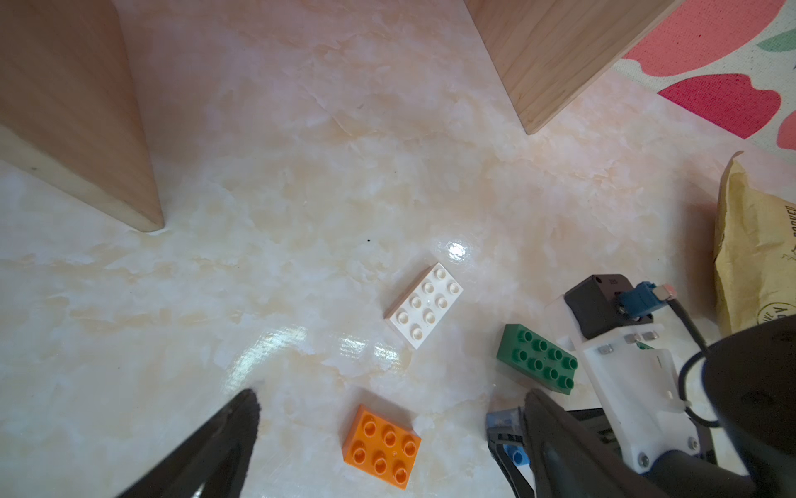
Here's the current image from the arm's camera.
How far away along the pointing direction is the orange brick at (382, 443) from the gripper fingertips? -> Roughly 5.3 cm ahead of the tips.
